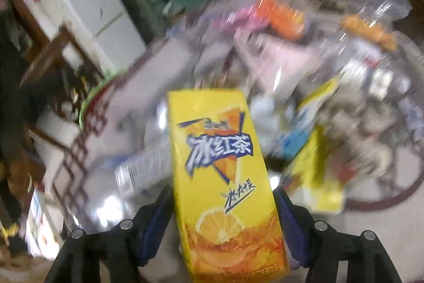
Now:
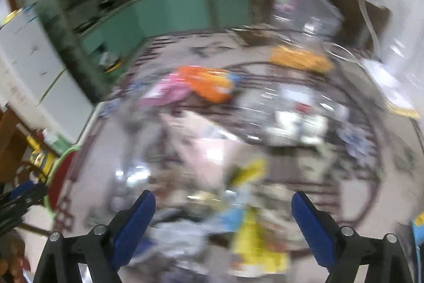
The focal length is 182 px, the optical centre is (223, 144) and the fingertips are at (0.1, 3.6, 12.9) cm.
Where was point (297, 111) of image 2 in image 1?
[365, 63]
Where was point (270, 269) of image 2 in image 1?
[325, 202]
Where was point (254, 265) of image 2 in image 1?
[309, 189]
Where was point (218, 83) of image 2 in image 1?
[294, 18]
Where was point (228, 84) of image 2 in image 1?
[302, 23]
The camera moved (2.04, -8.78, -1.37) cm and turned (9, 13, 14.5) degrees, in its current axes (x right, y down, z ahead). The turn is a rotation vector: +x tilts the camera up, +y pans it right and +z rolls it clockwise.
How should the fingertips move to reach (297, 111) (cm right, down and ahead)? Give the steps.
Same point in image 1: (365, 63)
Lens distortion: too large to triangulate
Estimated depth ≈ 28.9 cm
Right of the camera ≈ 12.6 cm
Down from the camera ≈ -5.7 cm
Offset = (right, down, depth) - fingertips = (12.6, -5.7, 28.9) - (0.1, 3.6, 12.9) = (12.5, -9.3, 16.0) cm
Between the fingers? no
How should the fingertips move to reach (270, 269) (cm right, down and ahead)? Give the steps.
Same point in image 1: (325, 202)
Lens distortion: too large to triangulate
Estimated depth ≈ 16.7 cm
Right of the camera ≈ 5.4 cm
Down from the camera ≈ 14.3 cm
Offset = (right, down, depth) - fingertips = (5.4, 14.3, 16.7) - (0.1, 3.6, 12.9) = (5.3, 10.7, 3.8) cm
Between the fingers? no
